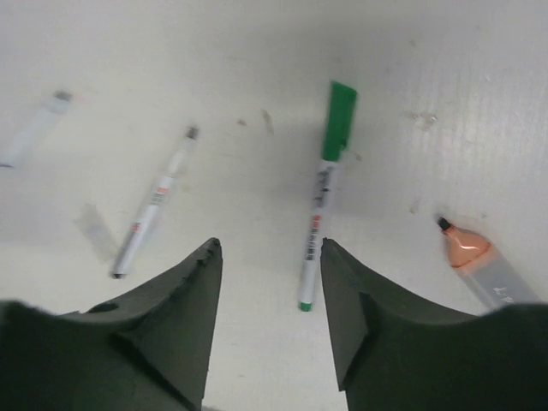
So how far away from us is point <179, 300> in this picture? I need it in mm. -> About 82 millimeters
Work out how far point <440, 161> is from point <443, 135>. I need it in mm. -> About 13 millimeters
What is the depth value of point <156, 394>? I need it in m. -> About 0.072 meters
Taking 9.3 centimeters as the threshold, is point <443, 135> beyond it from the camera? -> Yes
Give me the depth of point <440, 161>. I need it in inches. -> About 6.9 inches
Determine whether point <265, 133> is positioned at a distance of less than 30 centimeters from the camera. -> Yes
